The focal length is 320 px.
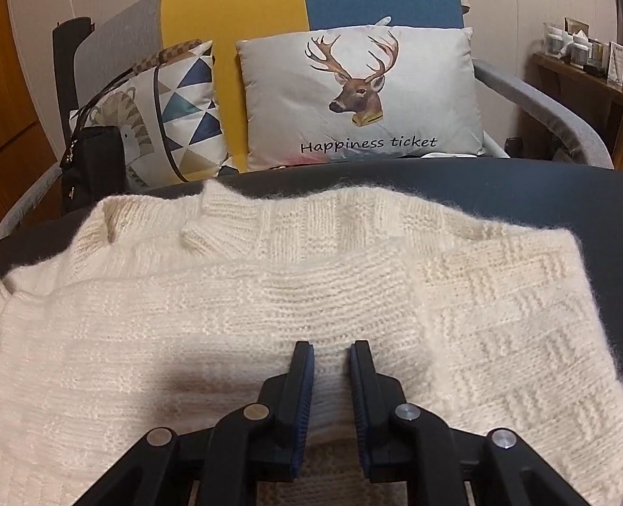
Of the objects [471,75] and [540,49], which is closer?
[471,75]

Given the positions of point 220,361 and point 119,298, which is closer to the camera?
point 220,361

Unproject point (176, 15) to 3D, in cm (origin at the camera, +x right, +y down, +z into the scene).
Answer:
(-35.2, -60.2, 58.1)

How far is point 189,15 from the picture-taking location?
22.84 inches

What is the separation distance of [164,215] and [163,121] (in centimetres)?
50.4

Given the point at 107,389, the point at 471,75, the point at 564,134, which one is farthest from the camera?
the point at 471,75

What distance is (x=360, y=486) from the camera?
0.08 m

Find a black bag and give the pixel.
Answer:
(92, 160)

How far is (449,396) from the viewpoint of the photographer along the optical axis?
0.09 metres

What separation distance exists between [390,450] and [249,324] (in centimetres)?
7.9

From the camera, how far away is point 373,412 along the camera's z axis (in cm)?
7.2

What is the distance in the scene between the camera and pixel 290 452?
0.206 ft

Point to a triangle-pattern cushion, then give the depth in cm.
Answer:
[185, 113], 60.0 cm

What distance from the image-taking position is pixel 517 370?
9.4 centimetres

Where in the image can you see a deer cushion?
[360, 98]

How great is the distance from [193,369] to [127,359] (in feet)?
0.12

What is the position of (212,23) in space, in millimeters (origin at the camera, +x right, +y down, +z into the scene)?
(-246, -549, 589)

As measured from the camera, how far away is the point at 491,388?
92mm

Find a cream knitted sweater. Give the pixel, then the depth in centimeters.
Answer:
(288, 299), 13.2 centimeters

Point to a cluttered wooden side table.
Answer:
[618, 87]

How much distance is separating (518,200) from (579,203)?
2.44 inches

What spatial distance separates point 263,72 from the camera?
0.56m
